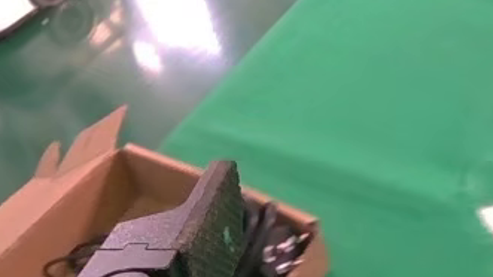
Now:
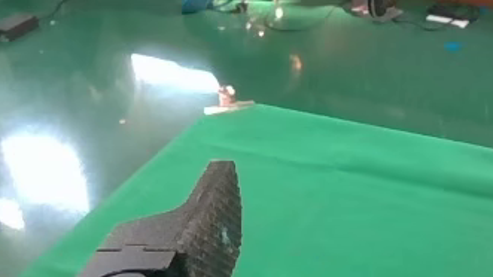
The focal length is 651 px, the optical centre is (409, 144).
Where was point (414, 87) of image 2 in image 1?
out of view
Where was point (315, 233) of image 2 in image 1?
out of view
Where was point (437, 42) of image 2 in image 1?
out of view
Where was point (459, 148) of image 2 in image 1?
out of view
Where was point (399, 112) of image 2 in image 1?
out of view
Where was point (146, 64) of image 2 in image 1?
out of view
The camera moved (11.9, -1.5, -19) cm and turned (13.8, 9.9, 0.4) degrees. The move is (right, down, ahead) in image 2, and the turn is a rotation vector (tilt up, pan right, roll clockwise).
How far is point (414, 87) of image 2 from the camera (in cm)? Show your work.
Match in image 1: out of view, so can't triangulate
Estimated depth ≈ 276.1 cm
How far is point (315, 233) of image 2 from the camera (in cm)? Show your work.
Match in image 1: out of view, so can't triangulate
Estimated depth ≈ 76.3 cm
